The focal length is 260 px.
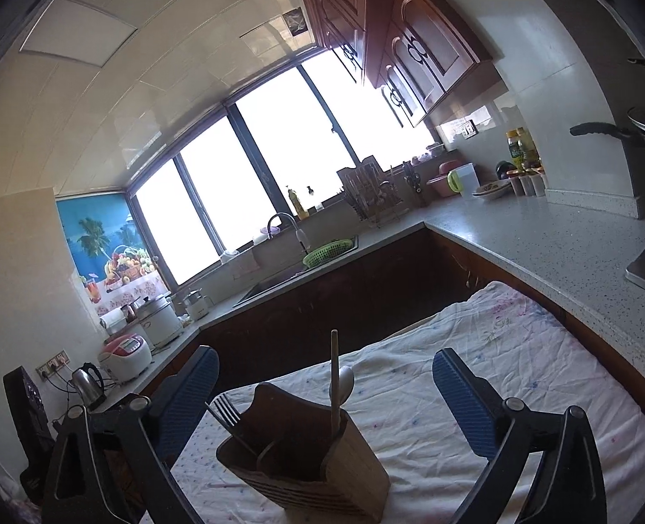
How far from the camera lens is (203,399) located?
0.089 m

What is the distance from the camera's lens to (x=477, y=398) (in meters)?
0.068

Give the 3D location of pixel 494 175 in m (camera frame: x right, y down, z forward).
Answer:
(0.949, -0.493, 1.174)

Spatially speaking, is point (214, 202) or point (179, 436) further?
point (214, 202)

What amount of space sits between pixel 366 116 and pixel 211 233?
5.167 ft

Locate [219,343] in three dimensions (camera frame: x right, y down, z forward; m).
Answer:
(-0.633, 0.499, 1.475)

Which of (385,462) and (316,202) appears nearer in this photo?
(385,462)

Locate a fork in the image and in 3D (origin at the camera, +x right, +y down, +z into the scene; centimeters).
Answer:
(231,416), at (-10.8, 18.1, 25.7)

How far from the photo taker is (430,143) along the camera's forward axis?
1692 millimetres

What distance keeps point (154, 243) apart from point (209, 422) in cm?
222.4

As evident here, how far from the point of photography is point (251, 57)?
140.9 centimetres

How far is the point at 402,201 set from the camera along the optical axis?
151.2cm

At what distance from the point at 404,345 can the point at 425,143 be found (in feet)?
5.646

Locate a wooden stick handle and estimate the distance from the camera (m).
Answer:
(334,376), 0.174 m

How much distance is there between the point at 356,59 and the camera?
1137 millimetres

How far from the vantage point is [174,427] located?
6.5 cm

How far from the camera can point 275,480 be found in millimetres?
177

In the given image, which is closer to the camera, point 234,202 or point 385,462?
point 385,462

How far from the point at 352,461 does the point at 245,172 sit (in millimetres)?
2104
